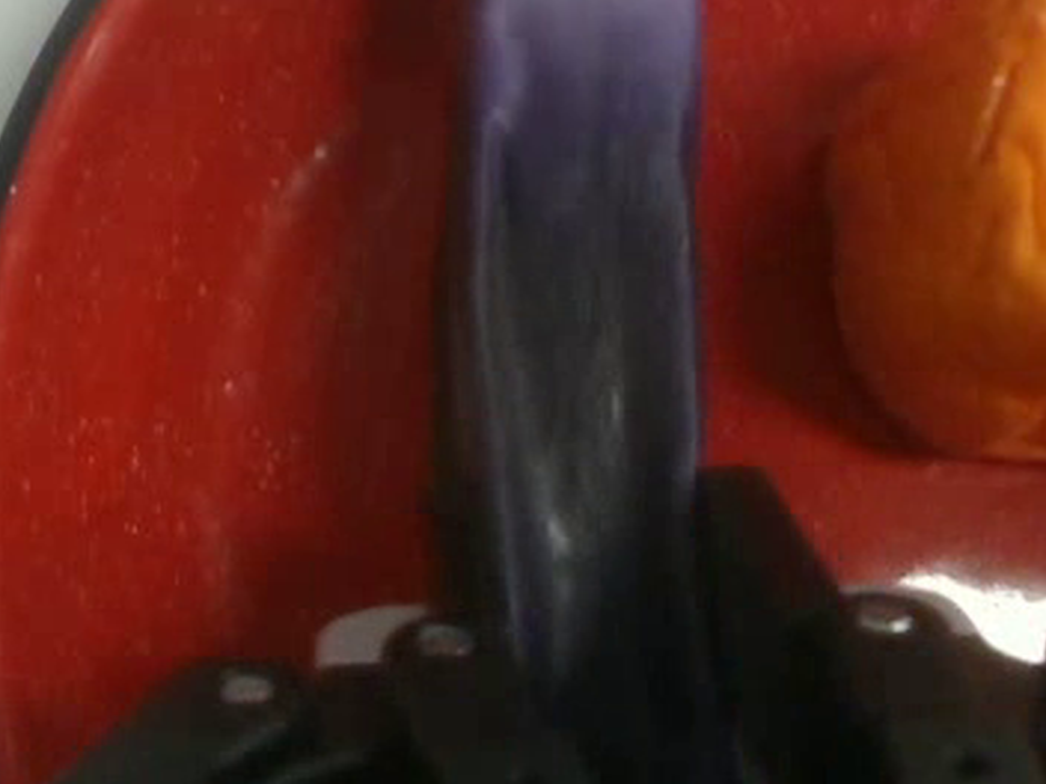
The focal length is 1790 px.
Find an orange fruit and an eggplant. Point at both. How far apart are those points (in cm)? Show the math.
Orange fruit: at (1023, 173), depth ≈ 20.0 cm
Eggplant: at (575, 262), depth ≈ 18.3 cm
Offset across the image ≈ 5.3 cm
Depth offset = 20.0 - 18.3 = 1.7 cm
Total distance = √(offset across the image² + depth offset²) = √(5.3² + 1.7²) = 5.6 cm
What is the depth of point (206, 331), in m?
0.235
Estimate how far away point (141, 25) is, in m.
0.220
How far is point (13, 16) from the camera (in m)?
0.253
